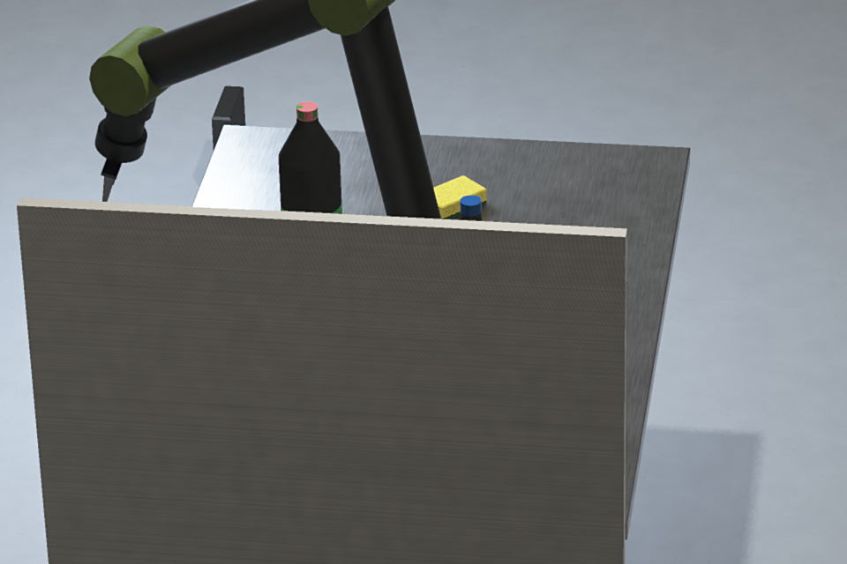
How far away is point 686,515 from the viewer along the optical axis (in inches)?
244.99

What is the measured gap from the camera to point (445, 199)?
571.6 centimetres

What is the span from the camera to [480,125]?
7.379 m

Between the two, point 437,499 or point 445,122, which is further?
point 445,122

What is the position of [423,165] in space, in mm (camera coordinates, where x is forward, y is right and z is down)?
(5173, -1, -159)

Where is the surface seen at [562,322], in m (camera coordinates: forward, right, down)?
(4.686, 0.171, 0.050)

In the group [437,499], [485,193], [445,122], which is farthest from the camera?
[445,122]

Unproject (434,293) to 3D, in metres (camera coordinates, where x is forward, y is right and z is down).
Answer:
(4.690, 0.014, 0.015)

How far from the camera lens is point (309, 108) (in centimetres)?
537.5

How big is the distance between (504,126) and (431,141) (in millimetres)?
1454

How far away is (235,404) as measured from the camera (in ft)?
15.804

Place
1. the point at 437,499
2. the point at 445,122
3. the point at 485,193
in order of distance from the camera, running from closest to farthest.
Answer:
the point at 437,499 < the point at 485,193 < the point at 445,122

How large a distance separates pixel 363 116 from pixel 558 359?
1.930 ft

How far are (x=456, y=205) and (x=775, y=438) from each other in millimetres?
963

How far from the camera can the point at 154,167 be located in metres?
7.263

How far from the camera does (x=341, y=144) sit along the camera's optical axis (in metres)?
5.928

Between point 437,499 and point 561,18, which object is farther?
point 561,18

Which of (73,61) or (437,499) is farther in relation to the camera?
(73,61)

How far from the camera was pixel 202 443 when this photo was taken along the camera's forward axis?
4855mm

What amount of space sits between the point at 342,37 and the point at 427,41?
8.515ft

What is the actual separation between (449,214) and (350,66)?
2.111ft

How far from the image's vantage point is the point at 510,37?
769.5 centimetres

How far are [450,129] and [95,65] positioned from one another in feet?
7.046
